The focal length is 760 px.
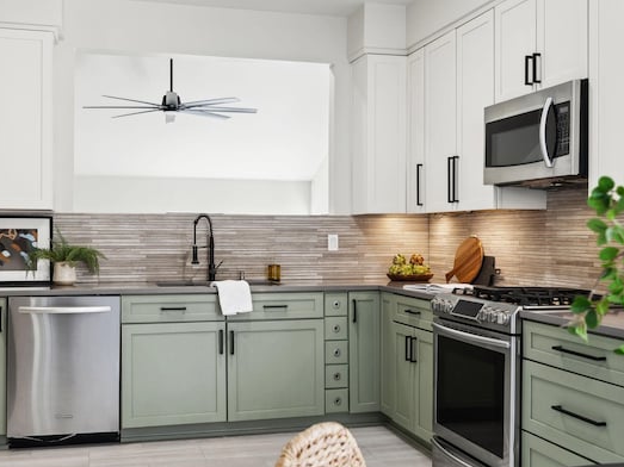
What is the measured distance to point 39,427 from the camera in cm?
415

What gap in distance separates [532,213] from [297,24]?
6.82ft

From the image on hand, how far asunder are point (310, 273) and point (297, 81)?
11.1ft

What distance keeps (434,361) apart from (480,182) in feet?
3.22

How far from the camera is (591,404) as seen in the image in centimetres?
274

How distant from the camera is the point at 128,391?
4279 millimetres

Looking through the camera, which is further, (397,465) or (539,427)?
(397,465)

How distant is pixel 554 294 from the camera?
3.37 metres

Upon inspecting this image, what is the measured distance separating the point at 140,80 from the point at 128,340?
4.17m

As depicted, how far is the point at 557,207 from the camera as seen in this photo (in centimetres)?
395

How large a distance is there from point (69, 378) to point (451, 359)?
6.82ft

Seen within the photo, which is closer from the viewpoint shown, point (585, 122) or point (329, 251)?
point (585, 122)

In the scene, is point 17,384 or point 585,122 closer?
point 585,122

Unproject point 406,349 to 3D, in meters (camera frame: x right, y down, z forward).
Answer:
(0.54, 0.66, 4.34)

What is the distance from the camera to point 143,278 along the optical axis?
488 cm

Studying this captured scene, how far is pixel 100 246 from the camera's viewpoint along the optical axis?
15.7ft

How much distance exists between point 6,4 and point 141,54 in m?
0.88

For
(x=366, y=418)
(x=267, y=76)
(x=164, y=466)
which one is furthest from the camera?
(x=267, y=76)

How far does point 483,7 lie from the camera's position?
4.06m

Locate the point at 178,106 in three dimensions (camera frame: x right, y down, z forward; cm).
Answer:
(-119, -113, 675)

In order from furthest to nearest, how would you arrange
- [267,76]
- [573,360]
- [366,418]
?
[267,76] → [366,418] → [573,360]

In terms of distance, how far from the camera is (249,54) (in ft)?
16.5

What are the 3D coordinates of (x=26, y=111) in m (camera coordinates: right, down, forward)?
(-1.64, -0.70, 4.33)
